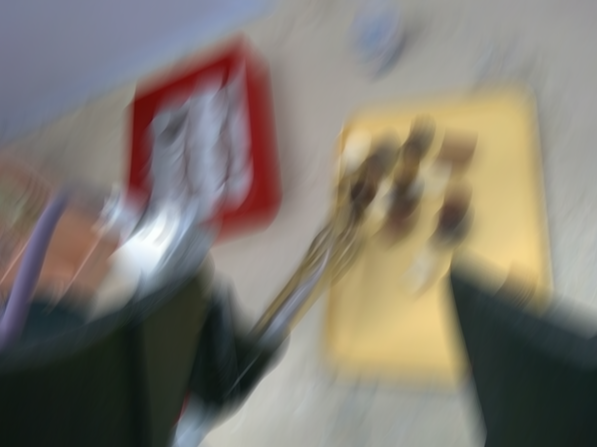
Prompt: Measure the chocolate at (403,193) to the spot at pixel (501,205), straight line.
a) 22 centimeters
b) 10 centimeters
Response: b)

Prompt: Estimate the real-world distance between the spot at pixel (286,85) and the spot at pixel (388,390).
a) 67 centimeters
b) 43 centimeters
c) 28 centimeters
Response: b)

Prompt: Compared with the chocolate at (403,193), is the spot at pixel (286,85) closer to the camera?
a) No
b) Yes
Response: a)

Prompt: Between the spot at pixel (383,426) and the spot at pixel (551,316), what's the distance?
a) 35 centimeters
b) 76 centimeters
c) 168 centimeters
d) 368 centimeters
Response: a)

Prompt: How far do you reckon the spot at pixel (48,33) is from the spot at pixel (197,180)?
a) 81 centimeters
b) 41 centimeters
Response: b)

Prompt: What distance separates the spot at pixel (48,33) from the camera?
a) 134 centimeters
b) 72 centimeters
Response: b)

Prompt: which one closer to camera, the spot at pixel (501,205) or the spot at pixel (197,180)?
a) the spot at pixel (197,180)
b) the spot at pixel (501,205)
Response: b)

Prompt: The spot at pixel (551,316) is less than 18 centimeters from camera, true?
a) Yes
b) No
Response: a)

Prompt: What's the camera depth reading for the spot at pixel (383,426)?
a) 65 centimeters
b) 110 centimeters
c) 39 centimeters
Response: c)

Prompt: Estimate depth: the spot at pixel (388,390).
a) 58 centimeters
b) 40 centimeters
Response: b)

